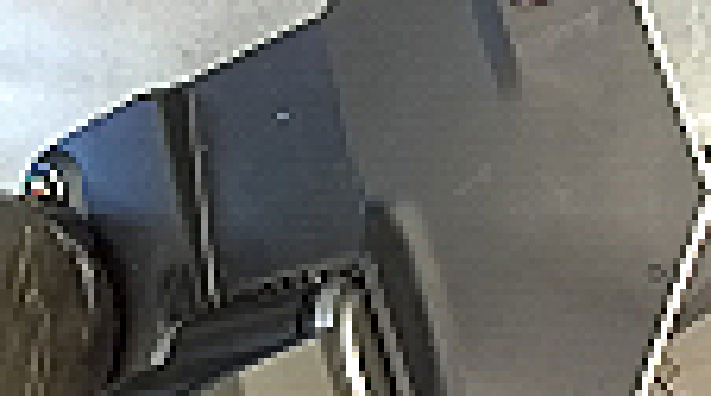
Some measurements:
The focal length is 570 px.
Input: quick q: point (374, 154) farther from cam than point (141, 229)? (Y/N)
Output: N
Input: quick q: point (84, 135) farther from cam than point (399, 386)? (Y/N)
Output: Y
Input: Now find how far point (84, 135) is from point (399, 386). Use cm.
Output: 43.7
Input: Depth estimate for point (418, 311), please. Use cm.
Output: 41.7
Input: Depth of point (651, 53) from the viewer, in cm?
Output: 40.3
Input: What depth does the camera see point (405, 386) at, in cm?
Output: 40.4
